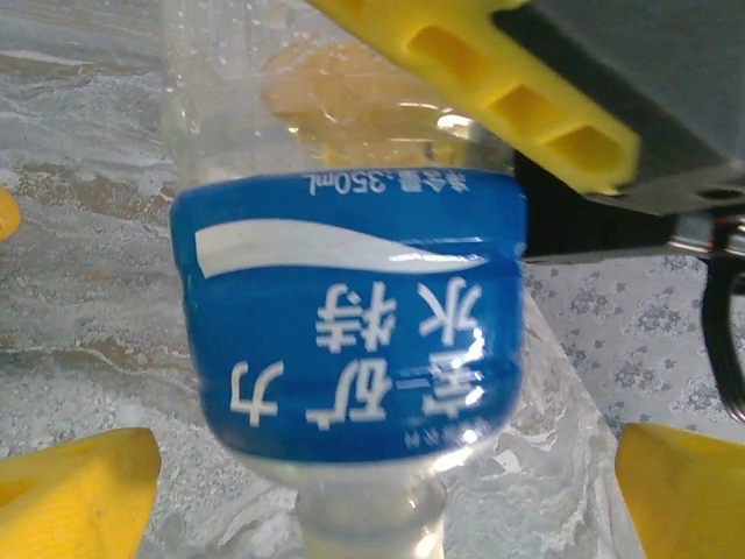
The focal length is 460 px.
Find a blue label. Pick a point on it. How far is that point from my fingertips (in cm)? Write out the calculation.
Where the fingertips would meet: at (384, 452), depth ≈ 9.3 cm
Blue label: at (353, 297), depth ≈ 6.8 cm
Forward = object depth - fingertip depth = 6.8 - 9.3 = -2.5 cm
Right of the fingertips ≈ -0.5 cm
Down from the fingertips ≈ -3.2 cm
Distance = sqrt(forward^2 + right^2 + down^2) = sqrt((-2.5)^2 + (-0.5)^2 + (-3.2)^2) = 4.1 cm
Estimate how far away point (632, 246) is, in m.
0.096
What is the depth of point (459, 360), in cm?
7.0
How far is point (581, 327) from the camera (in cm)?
64.0
